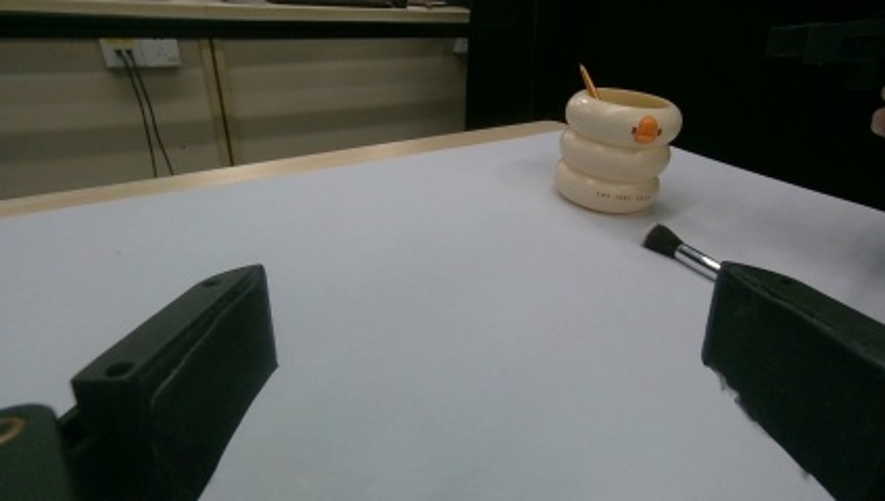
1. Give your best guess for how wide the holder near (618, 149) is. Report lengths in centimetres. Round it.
10 centimetres
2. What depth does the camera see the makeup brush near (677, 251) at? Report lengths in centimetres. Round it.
36 centimetres
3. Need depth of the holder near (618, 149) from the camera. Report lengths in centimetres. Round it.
39 centimetres
